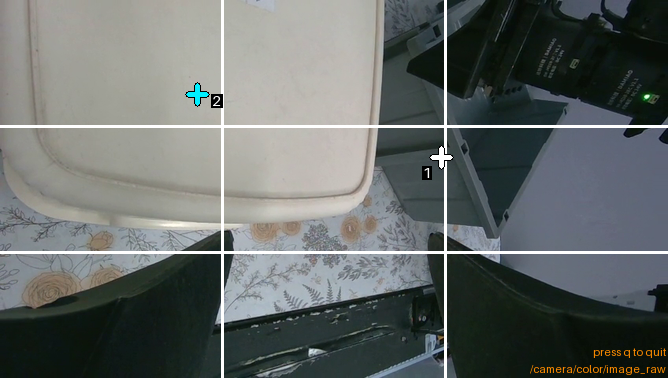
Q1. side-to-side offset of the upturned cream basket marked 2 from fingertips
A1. Left by 79 millimetres

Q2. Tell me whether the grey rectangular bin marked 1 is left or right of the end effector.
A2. Right

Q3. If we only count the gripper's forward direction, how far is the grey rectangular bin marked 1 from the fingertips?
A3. Roughly 239 millimetres

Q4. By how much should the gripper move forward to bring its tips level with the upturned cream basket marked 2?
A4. Roughly 89 millimetres

